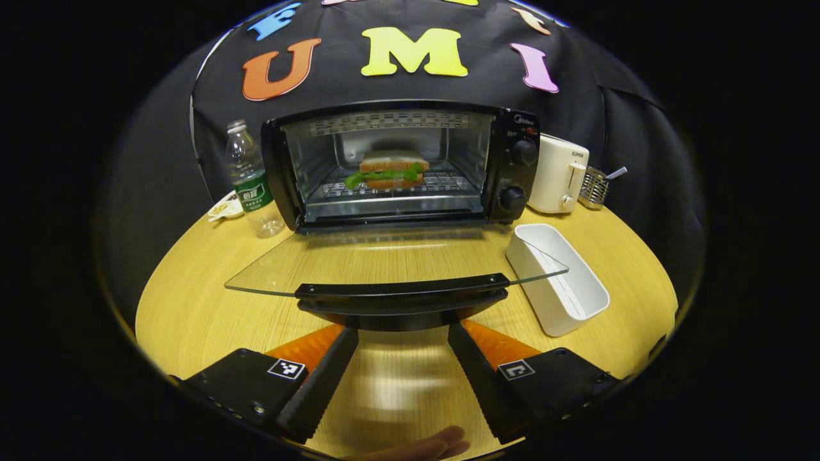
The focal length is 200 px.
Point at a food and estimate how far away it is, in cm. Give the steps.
Pixel: (391, 168)
Endpoints: (359, 169), (427, 169)
Size in the image = 427 - 359 = 68 px
Actual size ≈ 9.6 cm
Distance = focal length · actual size / size in the image = 200 · 9.6 / 68 = 28.2 cm
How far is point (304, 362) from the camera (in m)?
0.075
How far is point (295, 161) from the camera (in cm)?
21.5
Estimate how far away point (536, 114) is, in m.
0.483
